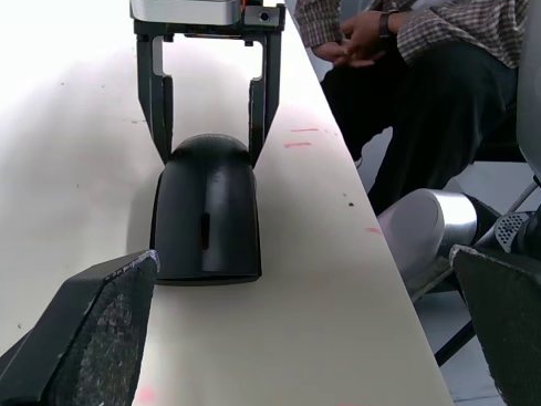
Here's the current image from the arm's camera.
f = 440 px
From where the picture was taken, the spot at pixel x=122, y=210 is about 26.8 cm away.
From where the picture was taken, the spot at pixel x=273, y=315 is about 21.2 cm away.
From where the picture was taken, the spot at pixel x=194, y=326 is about 20.7 cm away.
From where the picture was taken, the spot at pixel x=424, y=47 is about 89.4 cm away.
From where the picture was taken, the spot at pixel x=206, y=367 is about 19.0 cm away.
